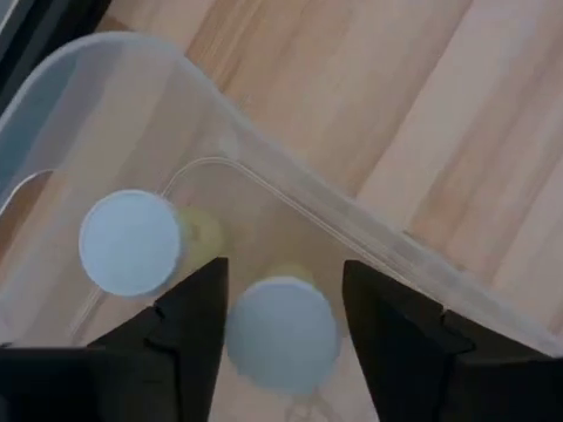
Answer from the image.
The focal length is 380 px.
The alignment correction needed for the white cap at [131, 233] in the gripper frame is 1.6 inches to the left and 0.8 inches up.
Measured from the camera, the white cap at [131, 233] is 3.5 inches away.
